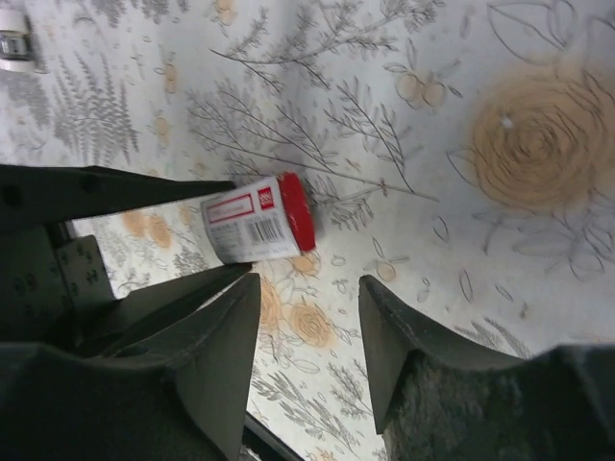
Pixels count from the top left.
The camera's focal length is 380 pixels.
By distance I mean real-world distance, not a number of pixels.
how far away is point <280, 409> from point <127, 105>
Roughly is fine. Say it as you would aloud. twenty-four centimetres
Distance from camera: which is greater, point <485, 199> or point <41, 157>? point <41, 157>
Straight-line distance, point <485, 199> to point <39, 75>? Roughly is fine. Say it as you would aloud. thirty-nine centimetres
At what distance from the camera does point <280, 409> appear? Roughly is fine. Say it as you would aloud. twenty-six centimetres
What distance is point <488, 123> from the camera at? Roughly is fine. Say it as you would aloud. twelve centimetres
Let me know the depth of point <127, 105>. Roughly is fine. Say it as you would aloud. twenty-six centimetres
Need the farther of point <269, 56> and point <39, 75> from the camera. point <39, 75>
